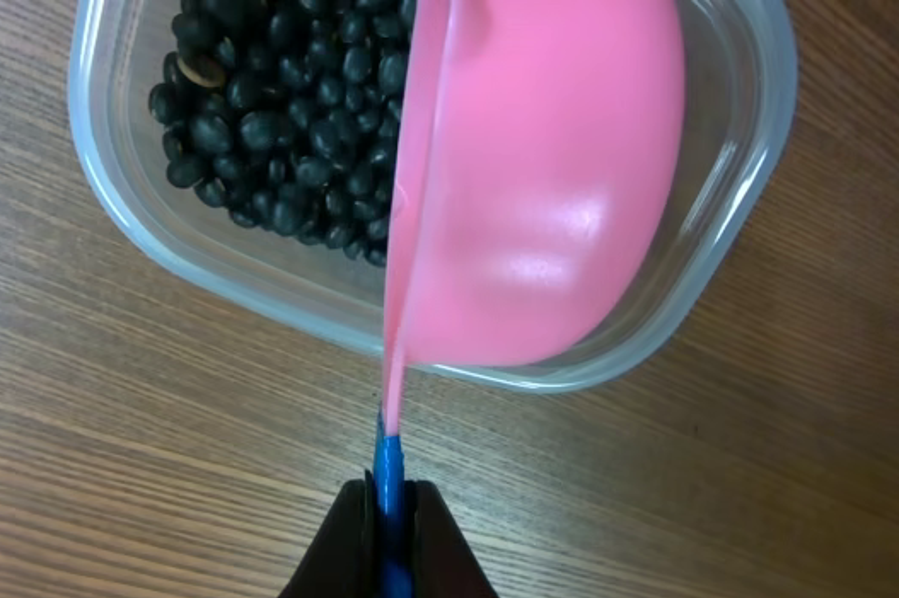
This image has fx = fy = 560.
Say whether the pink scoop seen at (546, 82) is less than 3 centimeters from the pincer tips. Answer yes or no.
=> No.
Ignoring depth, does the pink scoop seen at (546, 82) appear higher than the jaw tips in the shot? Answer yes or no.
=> Yes.
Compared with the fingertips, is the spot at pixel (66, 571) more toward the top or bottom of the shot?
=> Bottom.
